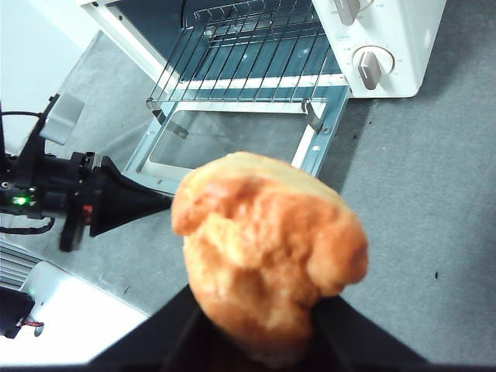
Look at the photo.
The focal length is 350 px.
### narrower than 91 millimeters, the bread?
yep

